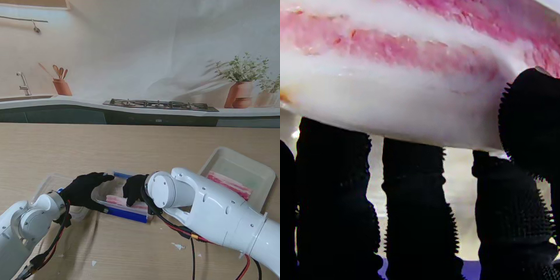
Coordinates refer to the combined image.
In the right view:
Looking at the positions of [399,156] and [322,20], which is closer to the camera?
[322,20]

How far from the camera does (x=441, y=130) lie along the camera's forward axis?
0.096m

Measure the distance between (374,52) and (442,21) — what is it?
0.020 meters

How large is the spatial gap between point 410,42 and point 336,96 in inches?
0.90

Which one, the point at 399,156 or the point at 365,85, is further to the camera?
the point at 399,156

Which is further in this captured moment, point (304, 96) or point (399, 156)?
point (399, 156)

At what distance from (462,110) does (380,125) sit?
0.069ft

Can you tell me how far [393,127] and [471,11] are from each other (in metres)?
0.037

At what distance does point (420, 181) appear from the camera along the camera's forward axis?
0.353 feet

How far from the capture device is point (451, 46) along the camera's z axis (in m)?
0.097

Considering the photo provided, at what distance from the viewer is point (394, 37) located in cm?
9.2

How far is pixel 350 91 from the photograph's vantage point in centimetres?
8.6

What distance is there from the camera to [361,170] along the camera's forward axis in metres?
0.103

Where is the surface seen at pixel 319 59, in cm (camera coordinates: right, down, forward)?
(-2.1, -1.7, 8.3)

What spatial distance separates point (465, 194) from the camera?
0.201 m

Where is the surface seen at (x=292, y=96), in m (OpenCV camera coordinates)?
(-0.027, -0.009, 0.083)

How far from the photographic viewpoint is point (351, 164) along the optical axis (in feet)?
0.333

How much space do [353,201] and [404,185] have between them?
0.050 feet

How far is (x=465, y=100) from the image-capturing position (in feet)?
0.314

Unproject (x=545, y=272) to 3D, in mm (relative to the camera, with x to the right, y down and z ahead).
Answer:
(34, 36, 102)

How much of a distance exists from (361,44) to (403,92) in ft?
0.048
